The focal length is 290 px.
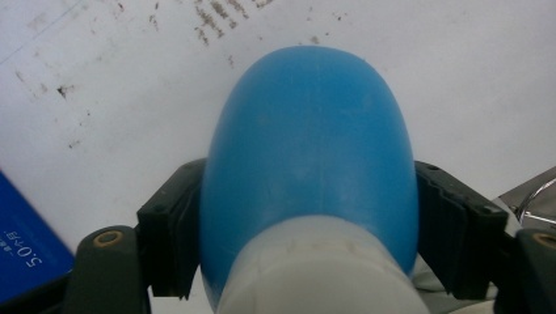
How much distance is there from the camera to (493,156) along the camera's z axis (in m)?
0.223

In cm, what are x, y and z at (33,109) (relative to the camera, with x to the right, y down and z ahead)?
(-19.0, -3.7, 21.9)

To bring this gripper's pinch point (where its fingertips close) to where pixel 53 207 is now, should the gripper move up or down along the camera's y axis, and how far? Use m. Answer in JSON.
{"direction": "down", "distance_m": 0.034}

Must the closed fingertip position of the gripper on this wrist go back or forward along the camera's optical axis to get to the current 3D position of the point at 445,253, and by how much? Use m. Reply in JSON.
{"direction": "back", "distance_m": 0.032}

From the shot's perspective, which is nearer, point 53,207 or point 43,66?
point 43,66

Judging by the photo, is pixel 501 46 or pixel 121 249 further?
pixel 501 46

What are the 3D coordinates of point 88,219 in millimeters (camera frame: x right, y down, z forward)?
(-160, 52, 237)

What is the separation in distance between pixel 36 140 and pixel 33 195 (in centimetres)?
4.7

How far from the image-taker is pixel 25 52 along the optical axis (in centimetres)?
21.1

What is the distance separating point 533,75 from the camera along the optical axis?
21.0 cm

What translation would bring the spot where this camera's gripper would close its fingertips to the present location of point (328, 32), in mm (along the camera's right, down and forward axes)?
(27, -98, 92)

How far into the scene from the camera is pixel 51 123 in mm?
221

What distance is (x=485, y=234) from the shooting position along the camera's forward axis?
0.071 meters

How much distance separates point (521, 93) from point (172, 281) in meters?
0.265

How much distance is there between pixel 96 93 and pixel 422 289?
486 millimetres

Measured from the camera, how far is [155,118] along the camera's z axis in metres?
0.220

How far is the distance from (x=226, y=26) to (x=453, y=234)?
7.60 inches

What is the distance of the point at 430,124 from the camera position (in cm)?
21.9

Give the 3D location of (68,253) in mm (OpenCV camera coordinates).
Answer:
(-179, 82, 241)

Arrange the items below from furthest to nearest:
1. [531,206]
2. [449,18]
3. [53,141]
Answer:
[531,206] → [53,141] → [449,18]

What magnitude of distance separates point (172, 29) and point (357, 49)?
0.445 ft

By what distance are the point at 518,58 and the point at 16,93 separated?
0.379 meters

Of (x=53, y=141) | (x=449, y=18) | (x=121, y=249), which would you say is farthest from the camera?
(x=53, y=141)

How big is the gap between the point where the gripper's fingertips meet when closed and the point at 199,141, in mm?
132

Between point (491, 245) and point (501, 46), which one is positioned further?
point (501, 46)

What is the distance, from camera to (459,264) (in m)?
0.075

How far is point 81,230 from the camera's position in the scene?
0.786 feet
